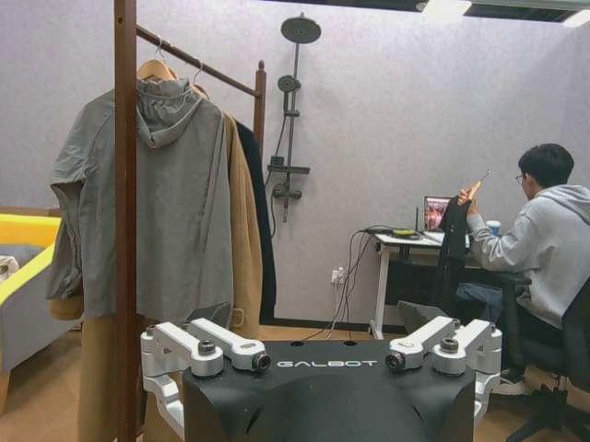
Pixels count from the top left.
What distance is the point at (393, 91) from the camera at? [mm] 2392 millimetres.
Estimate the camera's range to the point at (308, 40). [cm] 208.5 centimetres.
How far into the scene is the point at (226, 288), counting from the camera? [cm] 95.4 centimetres.
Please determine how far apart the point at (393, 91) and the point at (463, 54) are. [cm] 51.2 centimetres.
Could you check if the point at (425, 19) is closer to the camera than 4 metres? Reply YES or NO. YES.
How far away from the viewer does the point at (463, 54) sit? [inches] 93.0 inches.
